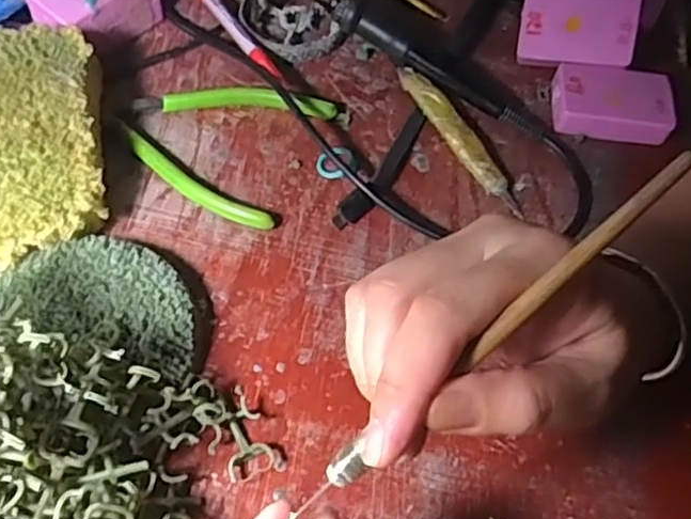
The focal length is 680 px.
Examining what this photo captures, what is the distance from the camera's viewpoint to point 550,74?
0.442 metres

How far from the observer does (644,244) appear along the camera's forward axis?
323 millimetres

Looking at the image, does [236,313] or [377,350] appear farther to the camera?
[236,313]

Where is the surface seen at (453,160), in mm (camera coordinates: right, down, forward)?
(64, -59, 407)

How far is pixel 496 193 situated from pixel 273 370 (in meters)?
0.164

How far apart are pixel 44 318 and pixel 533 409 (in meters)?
0.221

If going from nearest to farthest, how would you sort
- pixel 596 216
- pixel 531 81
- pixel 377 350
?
pixel 377 350
pixel 596 216
pixel 531 81

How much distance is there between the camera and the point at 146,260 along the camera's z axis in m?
0.334

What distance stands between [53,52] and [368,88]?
7.28 inches

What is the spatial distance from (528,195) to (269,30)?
203 millimetres

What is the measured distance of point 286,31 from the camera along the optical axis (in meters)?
0.447

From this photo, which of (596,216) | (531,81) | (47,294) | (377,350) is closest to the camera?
(377,350)

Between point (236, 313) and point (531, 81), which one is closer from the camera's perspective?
point (236, 313)

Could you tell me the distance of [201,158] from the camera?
1.291 ft

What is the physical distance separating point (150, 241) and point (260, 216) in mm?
60

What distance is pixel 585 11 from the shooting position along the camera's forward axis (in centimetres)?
42.9

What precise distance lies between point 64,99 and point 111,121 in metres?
0.044

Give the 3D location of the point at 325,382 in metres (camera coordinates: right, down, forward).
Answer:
(-0.010, 0.060, 0.331)

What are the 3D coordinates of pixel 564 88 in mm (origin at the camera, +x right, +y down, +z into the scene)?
(135, -105, 420)

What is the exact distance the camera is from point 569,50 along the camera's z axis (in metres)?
0.429

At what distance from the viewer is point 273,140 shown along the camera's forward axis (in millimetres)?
406

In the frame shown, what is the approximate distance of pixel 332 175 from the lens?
391 millimetres

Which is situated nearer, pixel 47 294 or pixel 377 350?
pixel 377 350
